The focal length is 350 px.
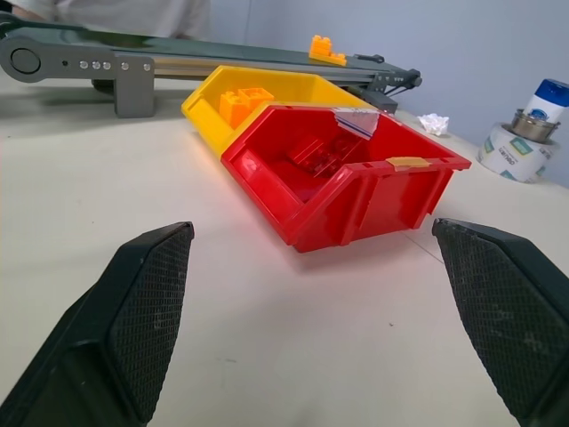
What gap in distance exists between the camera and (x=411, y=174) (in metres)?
0.281

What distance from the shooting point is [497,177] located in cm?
49.4

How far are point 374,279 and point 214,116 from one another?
22.5 centimetres

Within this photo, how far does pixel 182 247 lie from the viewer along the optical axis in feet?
0.305

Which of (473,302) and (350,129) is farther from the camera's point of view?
(350,129)

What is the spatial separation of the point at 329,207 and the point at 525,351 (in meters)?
0.191

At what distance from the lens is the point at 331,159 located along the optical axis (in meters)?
0.355

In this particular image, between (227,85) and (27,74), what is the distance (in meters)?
0.195

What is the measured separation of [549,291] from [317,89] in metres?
0.430

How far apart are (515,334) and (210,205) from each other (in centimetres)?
23.7

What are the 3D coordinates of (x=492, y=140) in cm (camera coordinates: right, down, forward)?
(31.2, -10.5, 51.3)

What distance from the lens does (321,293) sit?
0.227 m

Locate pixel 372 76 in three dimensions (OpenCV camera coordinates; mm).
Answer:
(180, -264, 684)

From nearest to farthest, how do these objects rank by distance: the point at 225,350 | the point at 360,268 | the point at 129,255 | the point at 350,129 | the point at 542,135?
the point at 129,255, the point at 225,350, the point at 360,268, the point at 350,129, the point at 542,135

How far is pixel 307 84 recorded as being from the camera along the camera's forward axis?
45.5cm

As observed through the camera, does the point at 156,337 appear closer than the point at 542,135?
Yes

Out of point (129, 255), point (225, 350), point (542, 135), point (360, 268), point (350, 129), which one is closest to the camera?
point (129, 255)

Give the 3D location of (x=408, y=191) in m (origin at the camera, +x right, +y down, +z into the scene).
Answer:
(0.108, -0.017, 0.293)

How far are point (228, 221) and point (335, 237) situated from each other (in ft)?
0.272

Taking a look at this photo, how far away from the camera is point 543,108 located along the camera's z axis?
0.505 m

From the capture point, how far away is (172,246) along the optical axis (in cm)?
8.6

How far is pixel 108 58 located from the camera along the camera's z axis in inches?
14.41
